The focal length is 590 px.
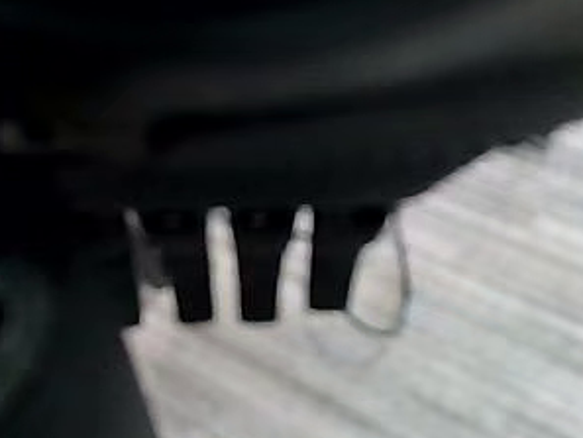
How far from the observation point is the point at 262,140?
0.221ft

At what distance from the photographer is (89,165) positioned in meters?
0.069

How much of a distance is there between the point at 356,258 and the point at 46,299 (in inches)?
2.64

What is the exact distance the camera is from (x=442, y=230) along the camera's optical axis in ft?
2.020

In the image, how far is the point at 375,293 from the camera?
59.4 cm

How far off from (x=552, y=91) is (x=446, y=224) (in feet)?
1.851

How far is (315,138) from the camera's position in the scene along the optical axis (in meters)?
0.067

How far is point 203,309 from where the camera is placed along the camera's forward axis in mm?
136

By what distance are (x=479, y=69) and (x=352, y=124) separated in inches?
0.51

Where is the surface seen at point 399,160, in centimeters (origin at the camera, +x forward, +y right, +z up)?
(7.2, 1.2, 0.6)

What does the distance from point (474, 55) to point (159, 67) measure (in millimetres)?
29

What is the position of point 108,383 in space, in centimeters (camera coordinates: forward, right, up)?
(8.7, -2.8, -2.5)

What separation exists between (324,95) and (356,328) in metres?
0.538

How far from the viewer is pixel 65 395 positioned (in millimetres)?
80

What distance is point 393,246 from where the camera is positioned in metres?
0.615

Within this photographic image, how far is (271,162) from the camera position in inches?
2.80

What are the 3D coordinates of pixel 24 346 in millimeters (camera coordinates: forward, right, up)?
(75, -36, -17)

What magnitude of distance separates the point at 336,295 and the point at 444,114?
0.080 metres
